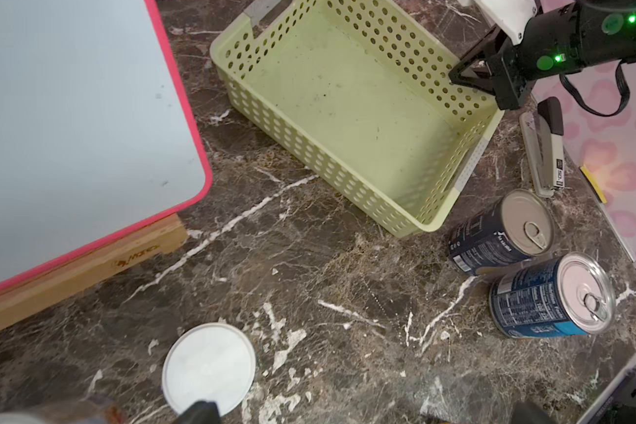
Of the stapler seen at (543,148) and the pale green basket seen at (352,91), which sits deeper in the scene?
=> The stapler.
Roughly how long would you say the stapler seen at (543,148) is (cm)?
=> 15.2 cm.
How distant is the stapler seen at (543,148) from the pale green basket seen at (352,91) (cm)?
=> 32.9 cm.
